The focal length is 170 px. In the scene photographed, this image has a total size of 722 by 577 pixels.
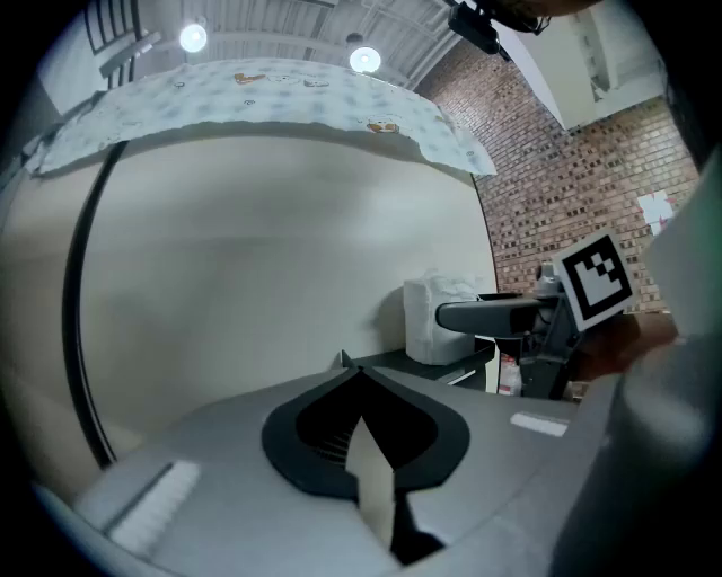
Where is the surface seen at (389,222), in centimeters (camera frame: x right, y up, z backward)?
(4.5, 10.8, -27.3)

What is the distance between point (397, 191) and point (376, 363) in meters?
0.293

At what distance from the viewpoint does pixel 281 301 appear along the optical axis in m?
0.201

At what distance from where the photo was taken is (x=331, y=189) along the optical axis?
0.792 feet

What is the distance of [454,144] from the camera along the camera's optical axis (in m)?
0.369

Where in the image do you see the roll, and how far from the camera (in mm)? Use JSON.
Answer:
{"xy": [430, 322], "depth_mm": 176}

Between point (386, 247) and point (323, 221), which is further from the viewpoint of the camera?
point (386, 247)

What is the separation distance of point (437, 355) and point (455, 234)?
10.76 inches

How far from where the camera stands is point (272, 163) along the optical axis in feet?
0.691

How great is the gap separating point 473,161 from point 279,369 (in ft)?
2.174

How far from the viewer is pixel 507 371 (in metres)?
1.621

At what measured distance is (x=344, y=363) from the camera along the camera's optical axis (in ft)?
0.692

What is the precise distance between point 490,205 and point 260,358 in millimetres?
3207

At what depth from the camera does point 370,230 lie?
258 millimetres

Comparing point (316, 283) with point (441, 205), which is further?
point (441, 205)

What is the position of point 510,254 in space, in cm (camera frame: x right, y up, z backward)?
(206.7, 45.9, -192.0)

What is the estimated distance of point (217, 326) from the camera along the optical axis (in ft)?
0.550

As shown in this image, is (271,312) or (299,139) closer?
(271,312)
